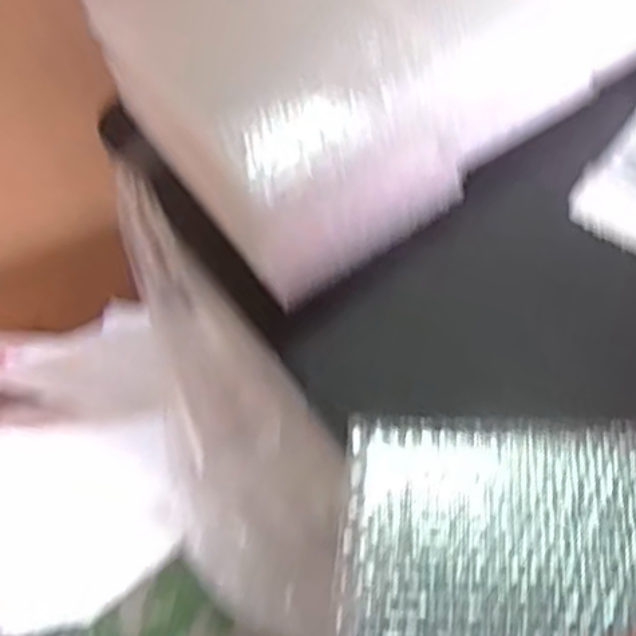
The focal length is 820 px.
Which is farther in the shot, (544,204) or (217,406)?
(217,406)

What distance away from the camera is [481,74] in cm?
66.5

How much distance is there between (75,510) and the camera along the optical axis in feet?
4.453

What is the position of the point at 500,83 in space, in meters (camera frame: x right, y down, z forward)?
(0.160, -0.206, 0.690)

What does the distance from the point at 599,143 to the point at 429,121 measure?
19.4cm

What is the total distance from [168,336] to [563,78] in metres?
0.483

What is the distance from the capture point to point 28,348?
1.049m

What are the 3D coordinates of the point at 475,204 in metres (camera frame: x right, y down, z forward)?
(0.144, -0.103, 0.732)

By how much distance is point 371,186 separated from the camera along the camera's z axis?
2.164 feet

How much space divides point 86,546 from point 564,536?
3.098 ft

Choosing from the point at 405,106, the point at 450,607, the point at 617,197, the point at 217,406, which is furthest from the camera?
the point at 217,406

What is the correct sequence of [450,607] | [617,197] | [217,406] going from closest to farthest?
[450,607] → [617,197] → [217,406]

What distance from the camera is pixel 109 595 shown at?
4.471 feet

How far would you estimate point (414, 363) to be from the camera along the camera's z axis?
73.2 centimetres

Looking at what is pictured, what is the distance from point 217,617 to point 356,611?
817mm

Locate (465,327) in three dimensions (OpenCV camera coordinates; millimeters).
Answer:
(132, 7, 732)

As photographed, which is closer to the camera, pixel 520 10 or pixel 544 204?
pixel 520 10

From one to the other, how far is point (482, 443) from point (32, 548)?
946 millimetres

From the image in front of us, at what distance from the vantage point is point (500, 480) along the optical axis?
59.9 centimetres

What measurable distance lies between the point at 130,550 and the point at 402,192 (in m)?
0.852

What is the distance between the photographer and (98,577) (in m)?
1.366

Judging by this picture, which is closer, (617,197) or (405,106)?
(405,106)

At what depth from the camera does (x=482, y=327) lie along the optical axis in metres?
0.731
